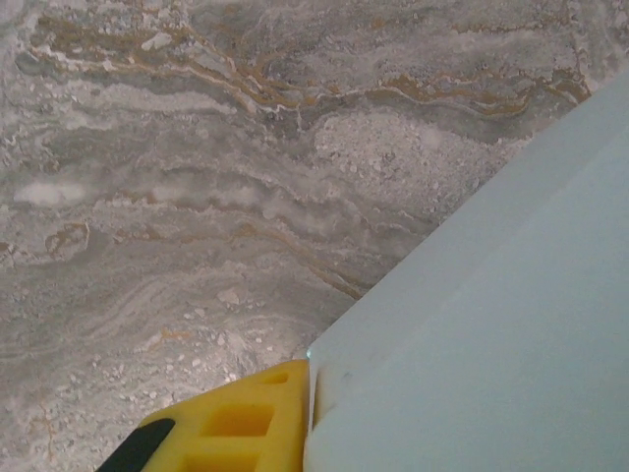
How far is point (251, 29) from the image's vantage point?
214mm

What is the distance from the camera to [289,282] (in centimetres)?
19.6

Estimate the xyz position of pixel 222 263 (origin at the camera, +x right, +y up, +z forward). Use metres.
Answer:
(-0.049, -0.013, 0.195)

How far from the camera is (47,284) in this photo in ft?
0.611

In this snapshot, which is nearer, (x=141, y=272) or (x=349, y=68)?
(x=141, y=272)

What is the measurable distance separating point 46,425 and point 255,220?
13.6cm

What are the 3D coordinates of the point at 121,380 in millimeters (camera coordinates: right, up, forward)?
(-95, -69, 183)

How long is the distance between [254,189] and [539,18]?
0.200m

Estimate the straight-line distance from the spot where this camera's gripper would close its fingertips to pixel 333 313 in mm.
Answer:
103

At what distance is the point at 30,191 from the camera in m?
0.192

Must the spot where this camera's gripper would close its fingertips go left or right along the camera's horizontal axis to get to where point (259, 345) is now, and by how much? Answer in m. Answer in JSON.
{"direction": "left", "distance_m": 0.031}

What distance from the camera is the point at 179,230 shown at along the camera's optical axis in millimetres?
195

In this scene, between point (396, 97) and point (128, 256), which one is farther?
point (396, 97)

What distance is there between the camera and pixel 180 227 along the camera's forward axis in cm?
19.5

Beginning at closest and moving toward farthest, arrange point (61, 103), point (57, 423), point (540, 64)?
1. point (57, 423)
2. point (61, 103)
3. point (540, 64)

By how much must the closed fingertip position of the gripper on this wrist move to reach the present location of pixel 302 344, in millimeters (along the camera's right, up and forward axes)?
(-10, -19, 99)

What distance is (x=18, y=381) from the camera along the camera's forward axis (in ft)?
0.588

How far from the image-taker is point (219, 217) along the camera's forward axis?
0.649ft

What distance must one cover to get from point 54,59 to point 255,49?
0.106m

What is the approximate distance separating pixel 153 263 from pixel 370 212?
0.113m

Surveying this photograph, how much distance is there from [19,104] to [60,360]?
0.132m

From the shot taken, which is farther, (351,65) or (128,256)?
(351,65)

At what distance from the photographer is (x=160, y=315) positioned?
189 mm

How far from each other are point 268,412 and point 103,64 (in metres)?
0.211

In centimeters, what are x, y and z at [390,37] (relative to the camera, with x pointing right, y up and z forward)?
(4.1, 11.4, 22.0)

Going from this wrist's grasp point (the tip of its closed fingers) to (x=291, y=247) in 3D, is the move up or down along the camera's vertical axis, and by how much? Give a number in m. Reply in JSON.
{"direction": "up", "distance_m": 0.030}

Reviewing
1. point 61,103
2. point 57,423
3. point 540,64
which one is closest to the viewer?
point 57,423
